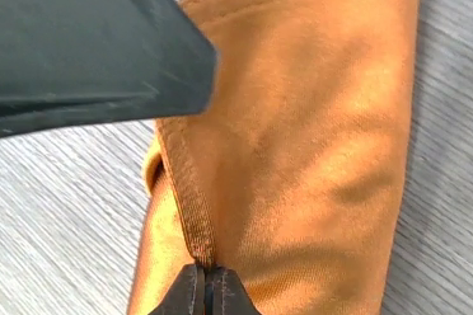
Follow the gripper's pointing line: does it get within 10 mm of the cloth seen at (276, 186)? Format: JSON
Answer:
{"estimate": false}
